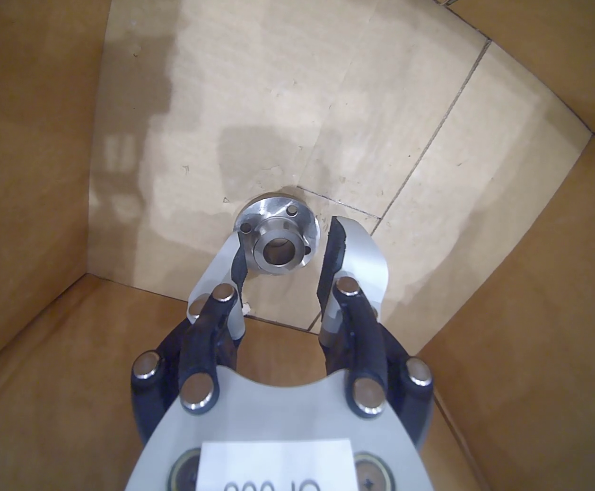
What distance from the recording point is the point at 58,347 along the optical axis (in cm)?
10.3

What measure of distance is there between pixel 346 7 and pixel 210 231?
137mm

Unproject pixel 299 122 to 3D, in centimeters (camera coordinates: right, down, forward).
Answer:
(0.0, -6.5, 11.8)

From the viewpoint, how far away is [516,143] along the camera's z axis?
0.135 m

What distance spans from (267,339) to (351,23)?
0.194 metres

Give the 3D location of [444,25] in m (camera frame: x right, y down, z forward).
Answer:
(0.074, -0.109, 0.104)

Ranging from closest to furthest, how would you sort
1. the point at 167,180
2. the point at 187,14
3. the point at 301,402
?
the point at 301,402
the point at 187,14
the point at 167,180

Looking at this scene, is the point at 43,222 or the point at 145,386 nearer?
the point at 145,386

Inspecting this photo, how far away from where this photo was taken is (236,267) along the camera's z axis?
4.14 inches

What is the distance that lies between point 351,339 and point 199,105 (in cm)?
12.6

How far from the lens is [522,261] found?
6.48 inches

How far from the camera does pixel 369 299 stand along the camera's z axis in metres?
0.092

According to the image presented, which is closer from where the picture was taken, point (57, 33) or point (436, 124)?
point (57, 33)

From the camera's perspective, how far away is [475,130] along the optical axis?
0.129 meters

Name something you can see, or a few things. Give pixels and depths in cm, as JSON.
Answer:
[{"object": "box floor", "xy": [324, 114], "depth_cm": 11.8}, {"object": "round metal flange", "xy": [270, 216], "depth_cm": 13.3}]

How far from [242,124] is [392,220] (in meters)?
0.109

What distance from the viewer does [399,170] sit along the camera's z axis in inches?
5.38

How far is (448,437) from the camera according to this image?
0.164m
